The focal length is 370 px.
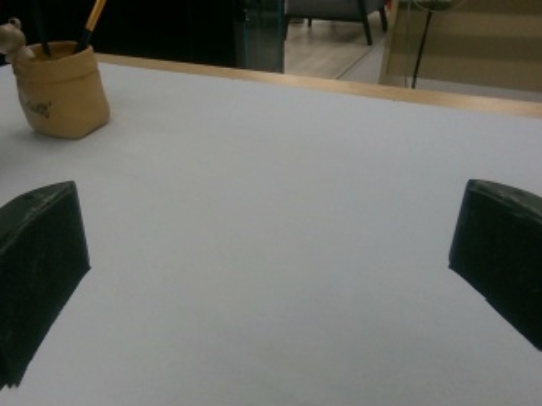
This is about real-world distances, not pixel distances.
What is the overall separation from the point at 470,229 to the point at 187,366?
0.13 meters

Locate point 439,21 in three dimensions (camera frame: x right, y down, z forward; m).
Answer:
(0.595, -0.646, 1.348)

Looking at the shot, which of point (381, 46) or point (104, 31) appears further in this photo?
point (381, 46)

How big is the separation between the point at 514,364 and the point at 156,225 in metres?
0.21

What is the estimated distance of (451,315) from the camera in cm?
18.7

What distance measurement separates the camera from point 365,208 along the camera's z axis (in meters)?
0.26

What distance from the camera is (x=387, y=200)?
0.868ft

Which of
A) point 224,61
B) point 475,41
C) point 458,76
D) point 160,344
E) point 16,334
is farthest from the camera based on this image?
point 224,61

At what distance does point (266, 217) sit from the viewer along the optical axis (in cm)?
25.2

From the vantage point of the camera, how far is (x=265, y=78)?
541mm

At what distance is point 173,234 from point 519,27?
148.4 cm

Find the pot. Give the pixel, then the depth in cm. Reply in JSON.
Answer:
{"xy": [61, 88], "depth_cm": 32.2}

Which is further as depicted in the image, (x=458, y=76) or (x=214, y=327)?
(x=458, y=76)

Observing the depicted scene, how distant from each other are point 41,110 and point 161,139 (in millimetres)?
118

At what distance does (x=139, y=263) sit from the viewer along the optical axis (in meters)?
0.22

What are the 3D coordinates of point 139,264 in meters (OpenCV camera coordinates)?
(-0.079, 0.037, 0.217)

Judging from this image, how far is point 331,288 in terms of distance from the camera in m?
0.20

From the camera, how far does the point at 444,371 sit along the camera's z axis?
164 mm
